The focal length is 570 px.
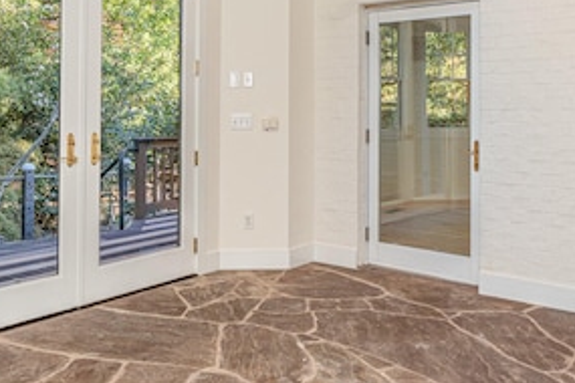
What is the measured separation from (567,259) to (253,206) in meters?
2.36

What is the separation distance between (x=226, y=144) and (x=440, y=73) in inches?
72.1

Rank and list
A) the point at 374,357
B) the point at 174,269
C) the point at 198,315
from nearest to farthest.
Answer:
1. the point at 374,357
2. the point at 198,315
3. the point at 174,269

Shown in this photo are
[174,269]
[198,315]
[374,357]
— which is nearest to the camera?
[374,357]

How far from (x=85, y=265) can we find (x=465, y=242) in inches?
110

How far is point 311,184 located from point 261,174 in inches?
21.1

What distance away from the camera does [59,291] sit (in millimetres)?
3783

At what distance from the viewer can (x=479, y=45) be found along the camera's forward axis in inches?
164

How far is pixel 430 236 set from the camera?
4743 mm

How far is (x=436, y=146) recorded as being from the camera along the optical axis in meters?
4.58

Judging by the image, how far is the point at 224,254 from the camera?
4.81m

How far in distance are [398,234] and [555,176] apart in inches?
56.5

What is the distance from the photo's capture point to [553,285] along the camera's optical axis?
156 inches

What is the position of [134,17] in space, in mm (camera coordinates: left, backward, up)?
(1110, -3941, 1272)

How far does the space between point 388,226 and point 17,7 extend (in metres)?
3.31

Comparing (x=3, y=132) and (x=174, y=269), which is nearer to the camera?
(x=3, y=132)

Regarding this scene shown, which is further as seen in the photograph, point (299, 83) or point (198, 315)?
point (299, 83)

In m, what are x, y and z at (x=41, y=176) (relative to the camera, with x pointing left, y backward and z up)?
(1.55, -3.58, 0.11)

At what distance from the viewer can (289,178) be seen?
4.78m

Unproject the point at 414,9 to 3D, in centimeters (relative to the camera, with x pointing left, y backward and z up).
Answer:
(-104, -449, 152)

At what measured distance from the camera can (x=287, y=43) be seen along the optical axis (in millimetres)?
4590

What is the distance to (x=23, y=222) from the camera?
355cm

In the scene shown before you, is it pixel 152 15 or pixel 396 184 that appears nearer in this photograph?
pixel 152 15
